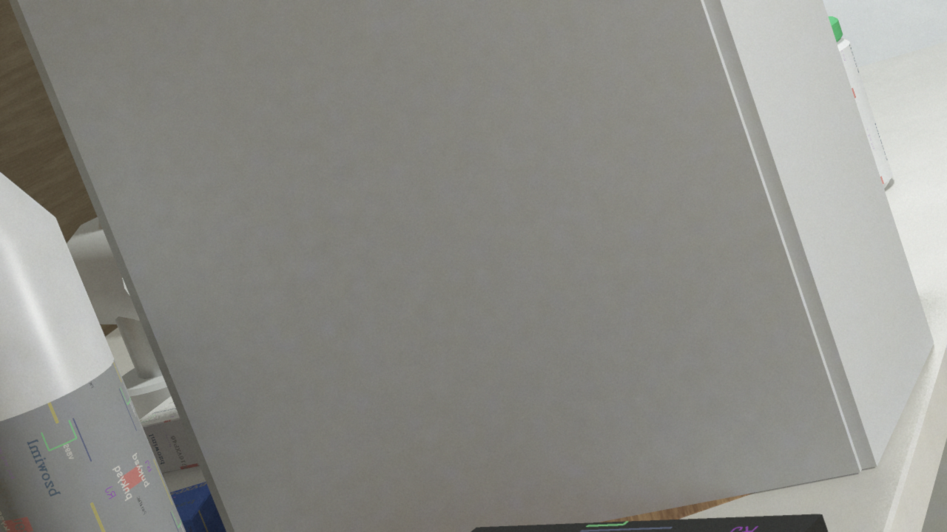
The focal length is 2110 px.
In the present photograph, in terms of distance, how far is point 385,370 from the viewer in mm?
1068

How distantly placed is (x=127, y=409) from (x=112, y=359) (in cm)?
2.7

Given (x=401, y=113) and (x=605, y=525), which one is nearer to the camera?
(x=605, y=525)

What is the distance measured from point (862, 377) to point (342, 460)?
27.4 centimetres

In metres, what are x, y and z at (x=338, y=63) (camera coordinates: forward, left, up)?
(1.020, 0.065, 0.098)

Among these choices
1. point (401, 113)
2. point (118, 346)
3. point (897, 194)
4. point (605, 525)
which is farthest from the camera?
point (118, 346)

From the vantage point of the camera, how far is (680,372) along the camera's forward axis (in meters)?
1.009

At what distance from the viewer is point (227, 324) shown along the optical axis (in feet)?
3.588

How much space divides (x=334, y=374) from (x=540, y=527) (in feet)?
0.534

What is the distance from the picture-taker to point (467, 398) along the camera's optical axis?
3.466 feet

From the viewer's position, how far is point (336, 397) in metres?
1.085

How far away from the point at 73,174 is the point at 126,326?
319.0cm

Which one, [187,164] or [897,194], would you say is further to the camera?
[897,194]

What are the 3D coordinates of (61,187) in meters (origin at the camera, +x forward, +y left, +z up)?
(4.663, 0.911, 0.174)

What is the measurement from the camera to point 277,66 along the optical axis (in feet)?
3.388

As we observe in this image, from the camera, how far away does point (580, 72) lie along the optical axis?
976 mm

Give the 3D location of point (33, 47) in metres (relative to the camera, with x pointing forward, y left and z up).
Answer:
(1.084, 0.226, 0.112)

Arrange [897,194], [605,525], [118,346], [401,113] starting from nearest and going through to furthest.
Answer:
[605,525]
[401,113]
[897,194]
[118,346]

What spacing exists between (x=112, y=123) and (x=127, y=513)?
0.199 m

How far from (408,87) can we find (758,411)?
0.227 metres

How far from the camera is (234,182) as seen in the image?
1.064 metres

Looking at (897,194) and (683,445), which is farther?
(897,194)

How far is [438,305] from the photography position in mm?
1045
